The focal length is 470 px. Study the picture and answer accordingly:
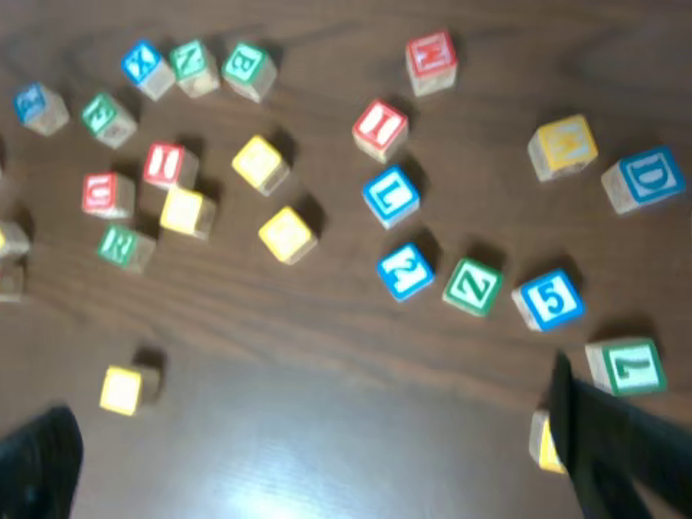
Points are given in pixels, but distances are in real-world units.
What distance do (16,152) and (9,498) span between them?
18.38 inches

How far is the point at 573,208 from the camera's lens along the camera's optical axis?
1.136 ft

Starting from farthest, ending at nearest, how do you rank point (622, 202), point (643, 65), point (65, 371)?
point (65, 371), point (643, 65), point (622, 202)

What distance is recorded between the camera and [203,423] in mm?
365

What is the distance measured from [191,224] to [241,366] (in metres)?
0.120

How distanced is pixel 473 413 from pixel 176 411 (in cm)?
23.0

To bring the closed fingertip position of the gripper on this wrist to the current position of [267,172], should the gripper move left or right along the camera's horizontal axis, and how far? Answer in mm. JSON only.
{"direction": "left", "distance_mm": 51}

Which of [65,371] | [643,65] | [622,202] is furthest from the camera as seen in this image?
[65,371]

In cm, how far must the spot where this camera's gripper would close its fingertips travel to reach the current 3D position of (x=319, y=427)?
27.4

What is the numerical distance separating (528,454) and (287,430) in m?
0.170

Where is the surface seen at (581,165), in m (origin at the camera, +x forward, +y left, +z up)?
(0.333, -0.159, 0.064)

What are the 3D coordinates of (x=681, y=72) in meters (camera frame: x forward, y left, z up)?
(0.347, -0.232, 0.130)

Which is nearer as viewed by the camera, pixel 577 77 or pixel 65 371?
pixel 577 77

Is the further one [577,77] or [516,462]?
[577,77]

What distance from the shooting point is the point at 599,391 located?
0.088 m

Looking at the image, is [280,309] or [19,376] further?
[19,376]

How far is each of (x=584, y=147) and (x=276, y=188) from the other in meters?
0.221

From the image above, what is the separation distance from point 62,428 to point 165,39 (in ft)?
1.375

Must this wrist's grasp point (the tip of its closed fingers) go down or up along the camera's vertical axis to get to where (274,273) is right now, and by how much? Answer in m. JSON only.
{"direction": "up", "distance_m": 0.023}

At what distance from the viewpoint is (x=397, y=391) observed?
34.8cm

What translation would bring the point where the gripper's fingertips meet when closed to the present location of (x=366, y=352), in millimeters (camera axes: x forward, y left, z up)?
(260, -24, -35)

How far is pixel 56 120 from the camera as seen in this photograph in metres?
0.409

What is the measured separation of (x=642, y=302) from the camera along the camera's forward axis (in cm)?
33.3

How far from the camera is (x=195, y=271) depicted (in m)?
0.381

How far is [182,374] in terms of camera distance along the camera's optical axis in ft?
1.222

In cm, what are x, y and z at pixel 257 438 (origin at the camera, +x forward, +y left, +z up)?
(35.8, 6.9, -13.9)

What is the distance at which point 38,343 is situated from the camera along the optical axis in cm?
39.5
